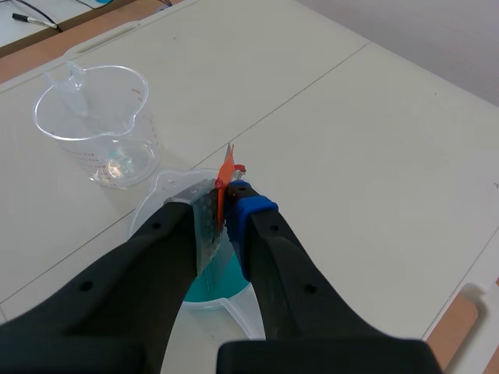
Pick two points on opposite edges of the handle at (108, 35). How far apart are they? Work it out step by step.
Actual size ≈ 11.8 cm
Edge pixels: (65, 55), (139, 22)
Apparent size = √((139 − 65)² + (55 − 22)²) = 81 px
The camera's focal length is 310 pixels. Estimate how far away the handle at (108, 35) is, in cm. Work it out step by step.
Depth = focal length × actual size / apparent size = 310 × 11.8 / 81 = 45.2 cm
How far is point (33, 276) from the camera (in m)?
0.263
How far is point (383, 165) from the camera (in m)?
0.327
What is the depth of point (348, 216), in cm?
29.6
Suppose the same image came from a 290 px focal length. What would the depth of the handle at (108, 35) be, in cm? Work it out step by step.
Depth = focal length × actual size / apparent size = 290 × 11.8 / 81 = 42.2 cm
